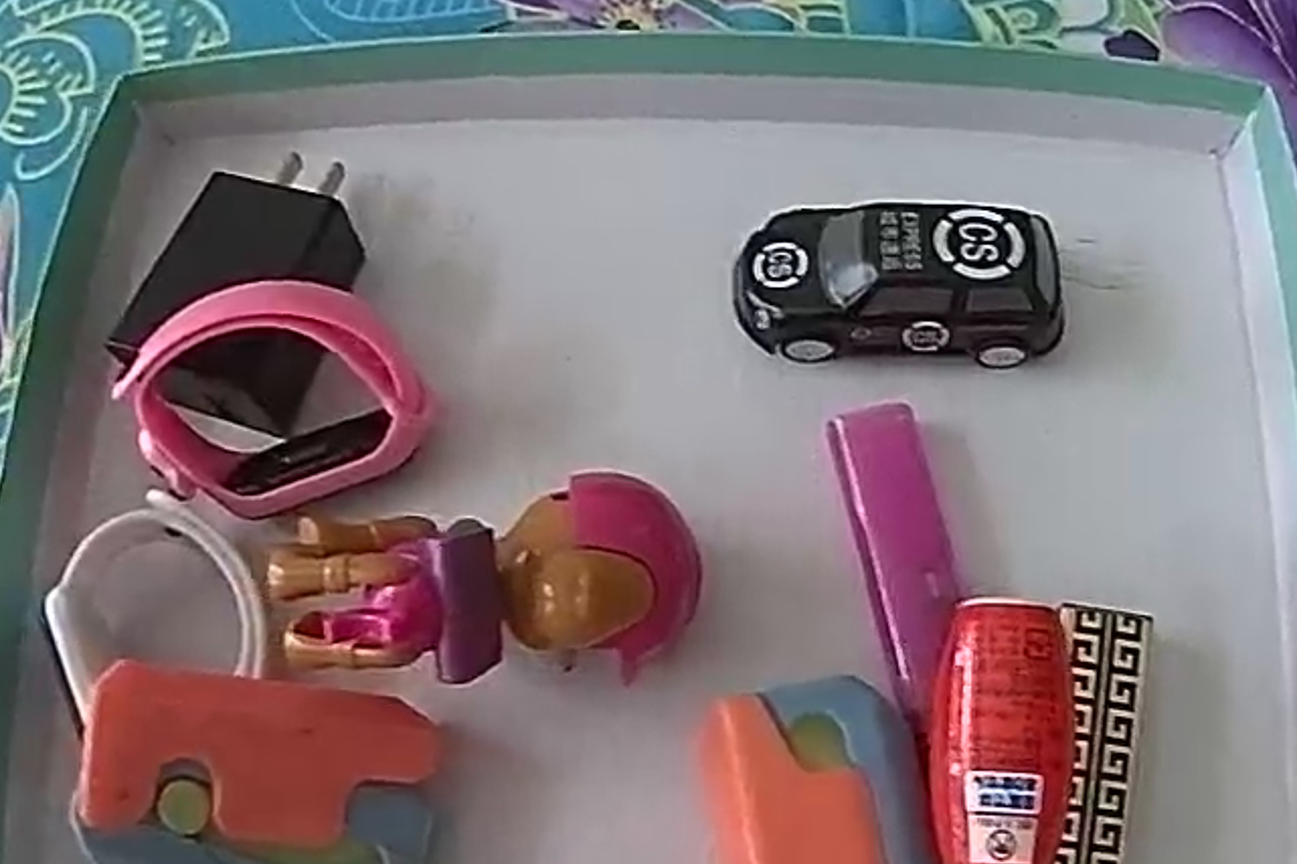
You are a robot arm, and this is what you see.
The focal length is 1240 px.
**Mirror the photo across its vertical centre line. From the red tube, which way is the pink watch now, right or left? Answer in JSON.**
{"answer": "right"}

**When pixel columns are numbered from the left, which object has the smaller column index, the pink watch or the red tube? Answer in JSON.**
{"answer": "the pink watch"}

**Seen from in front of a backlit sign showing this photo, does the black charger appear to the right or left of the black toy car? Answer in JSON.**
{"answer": "left"}

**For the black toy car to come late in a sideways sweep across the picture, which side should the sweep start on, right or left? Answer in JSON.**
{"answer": "left"}

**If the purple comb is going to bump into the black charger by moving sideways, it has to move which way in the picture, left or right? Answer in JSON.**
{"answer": "left"}

